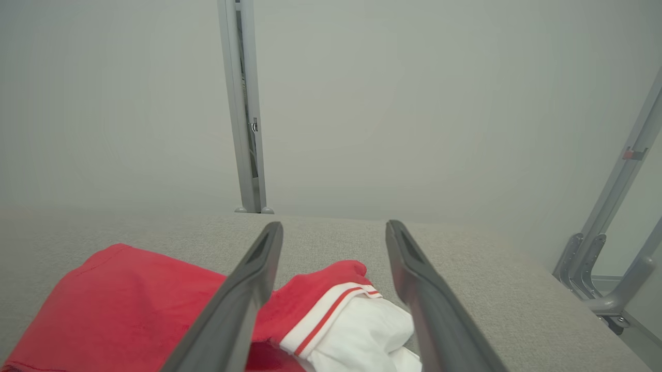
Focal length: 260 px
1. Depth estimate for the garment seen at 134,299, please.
23.6 cm
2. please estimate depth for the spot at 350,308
18.5 cm
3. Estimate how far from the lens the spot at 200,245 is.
34.8 cm
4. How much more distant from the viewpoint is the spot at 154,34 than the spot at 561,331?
31.8 cm
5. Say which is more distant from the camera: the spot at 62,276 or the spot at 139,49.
the spot at 139,49
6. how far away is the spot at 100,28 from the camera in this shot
56.7 cm
